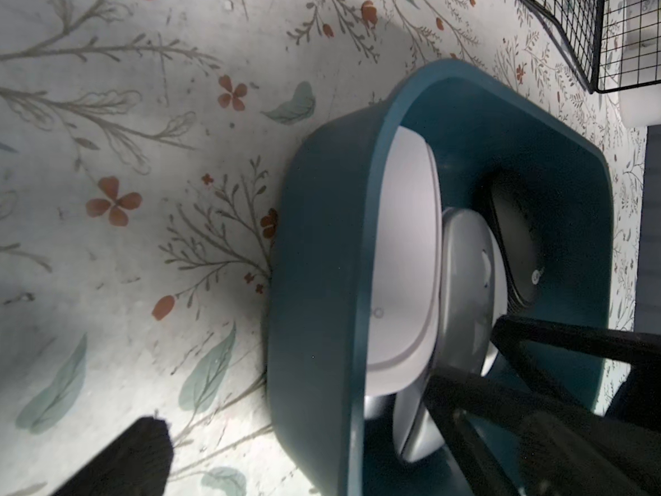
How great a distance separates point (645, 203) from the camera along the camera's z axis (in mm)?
635

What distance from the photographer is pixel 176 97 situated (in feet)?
0.414

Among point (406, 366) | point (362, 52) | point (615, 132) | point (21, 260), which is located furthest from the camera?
point (615, 132)

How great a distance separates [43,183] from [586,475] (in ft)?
0.477

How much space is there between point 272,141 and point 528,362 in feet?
0.526

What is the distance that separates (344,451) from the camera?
0.100m

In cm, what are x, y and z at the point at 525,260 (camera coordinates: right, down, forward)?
(12.9, 0.7, 24.7)

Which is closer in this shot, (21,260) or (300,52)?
(21,260)

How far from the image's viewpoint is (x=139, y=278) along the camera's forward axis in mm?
125

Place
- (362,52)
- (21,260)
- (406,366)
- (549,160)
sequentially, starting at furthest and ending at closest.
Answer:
(549,160), (362,52), (406,366), (21,260)

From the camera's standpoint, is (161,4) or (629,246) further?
(629,246)

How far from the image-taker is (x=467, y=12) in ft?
0.770

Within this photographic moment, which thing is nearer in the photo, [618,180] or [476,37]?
[476,37]

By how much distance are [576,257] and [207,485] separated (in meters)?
0.265

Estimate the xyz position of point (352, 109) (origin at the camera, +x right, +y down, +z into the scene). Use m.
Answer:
(0.011, -0.063, 0.178)

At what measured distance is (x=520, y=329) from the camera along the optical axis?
0.638ft

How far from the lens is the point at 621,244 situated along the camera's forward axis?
521 millimetres

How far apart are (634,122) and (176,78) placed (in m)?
0.599

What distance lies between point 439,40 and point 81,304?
219 millimetres

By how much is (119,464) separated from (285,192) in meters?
0.092

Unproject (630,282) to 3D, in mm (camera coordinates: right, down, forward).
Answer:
(458, 48, 570)

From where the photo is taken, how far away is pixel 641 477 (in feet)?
0.297

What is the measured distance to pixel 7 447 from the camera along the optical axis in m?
0.108
